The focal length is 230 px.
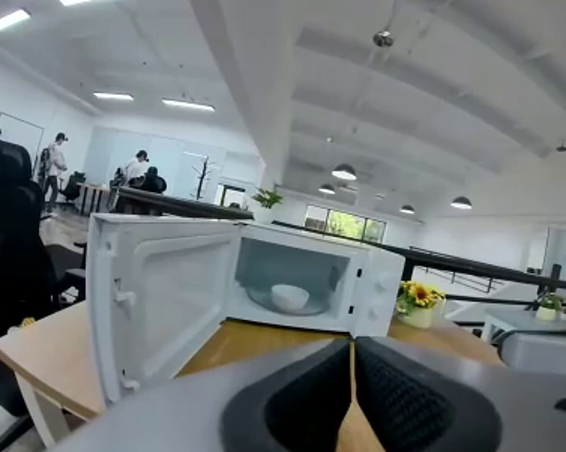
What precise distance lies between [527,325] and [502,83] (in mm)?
3446

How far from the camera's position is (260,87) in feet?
8.249

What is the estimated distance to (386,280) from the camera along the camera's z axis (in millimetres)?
512

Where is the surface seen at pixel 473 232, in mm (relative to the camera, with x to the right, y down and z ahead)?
(4814, 137, 4446)

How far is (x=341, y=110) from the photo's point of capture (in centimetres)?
425.2

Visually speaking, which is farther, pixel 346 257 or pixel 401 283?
pixel 401 283

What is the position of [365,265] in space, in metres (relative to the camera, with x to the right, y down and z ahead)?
(0.209, 0.102, 0.549)

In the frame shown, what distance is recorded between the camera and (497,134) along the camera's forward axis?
291.6cm

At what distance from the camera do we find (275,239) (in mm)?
555

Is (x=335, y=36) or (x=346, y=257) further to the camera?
(x=335, y=36)

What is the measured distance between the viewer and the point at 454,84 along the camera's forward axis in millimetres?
2516

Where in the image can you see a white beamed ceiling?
(470, 26)

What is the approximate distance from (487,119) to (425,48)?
6.147 feet

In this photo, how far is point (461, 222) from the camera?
184.55 inches

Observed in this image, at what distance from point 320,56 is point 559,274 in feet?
20.267

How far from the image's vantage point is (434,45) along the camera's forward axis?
2.029m

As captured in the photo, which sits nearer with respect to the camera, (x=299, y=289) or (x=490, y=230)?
(x=299, y=289)

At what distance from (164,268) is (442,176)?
21.271 ft
